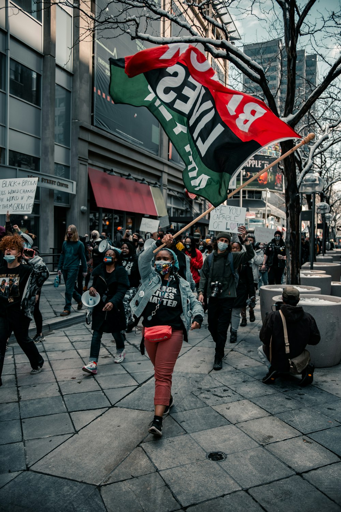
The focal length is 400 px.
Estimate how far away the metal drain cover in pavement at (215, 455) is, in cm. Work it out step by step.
Edge pixels: (207, 456), (226, 456)
Actual size ≈ 15.8 cm
Size in pixels = 226 − 207 = 19 px
Distance from the camera = focal length × actual size / size in pixels = 400 × 15.8 / 19 = 332.6 cm
